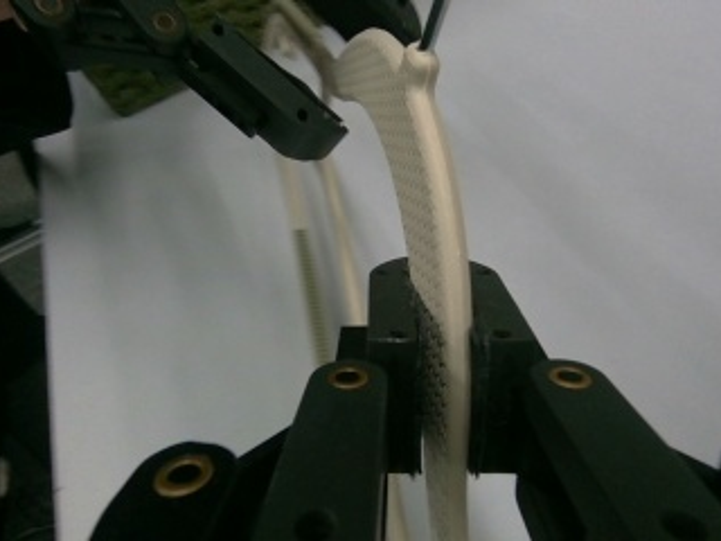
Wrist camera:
Report the depth value at pixel [16, 343]. Use millimeters. Just the number.
409
Using depth, how far is pixel [149, 147] from pixel [269, 460]? Use millimeters. Just the number.
281
How far away from the viewer does pixel [269, 460] sit? Use millimeters. Just the number.
65
